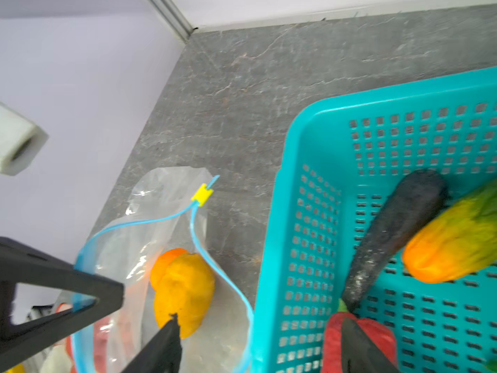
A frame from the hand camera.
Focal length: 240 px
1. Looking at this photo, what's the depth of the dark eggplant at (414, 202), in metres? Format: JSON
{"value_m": 0.212}
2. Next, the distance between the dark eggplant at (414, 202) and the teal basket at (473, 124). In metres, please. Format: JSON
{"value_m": 0.069}
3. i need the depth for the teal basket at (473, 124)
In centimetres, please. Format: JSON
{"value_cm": 18.1}
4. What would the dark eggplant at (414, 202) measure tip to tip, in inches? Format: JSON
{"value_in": 5.0}
